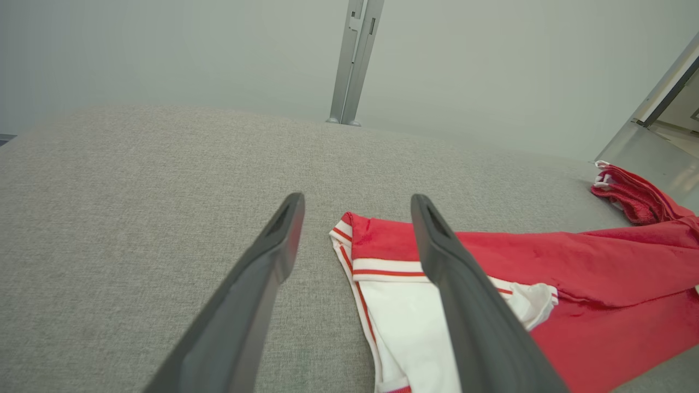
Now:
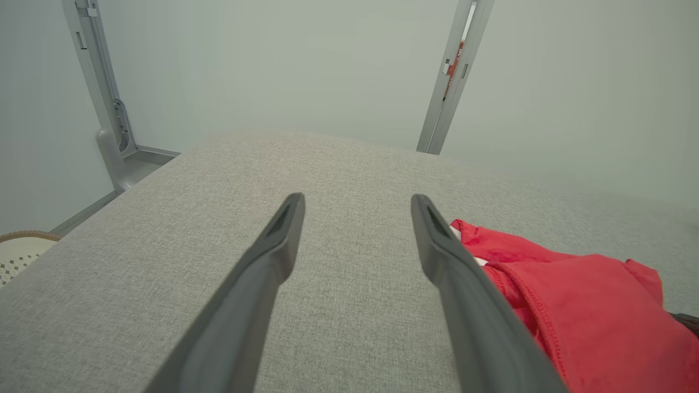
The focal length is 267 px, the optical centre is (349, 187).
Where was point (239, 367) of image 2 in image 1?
on the gripper
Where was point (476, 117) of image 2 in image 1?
[387, 78]
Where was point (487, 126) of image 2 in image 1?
[399, 88]
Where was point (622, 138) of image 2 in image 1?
[519, 96]
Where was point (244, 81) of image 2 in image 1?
[103, 38]
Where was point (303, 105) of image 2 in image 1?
[189, 68]
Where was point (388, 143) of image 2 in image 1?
[298, 110]
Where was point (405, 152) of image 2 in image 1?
[305, 124]
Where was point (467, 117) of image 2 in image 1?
[379, 79]
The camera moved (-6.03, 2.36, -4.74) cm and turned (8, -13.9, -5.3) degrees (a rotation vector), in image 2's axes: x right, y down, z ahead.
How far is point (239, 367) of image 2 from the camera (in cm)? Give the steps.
In image 1: it moves with the camera, so can't triangulate
Estimated depth ~ 5.6 cm
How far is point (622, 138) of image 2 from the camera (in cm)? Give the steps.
In image 1: (519, 96)
Lens distortion: too large to triangulate
Estimated depth ~ 70.7 cm
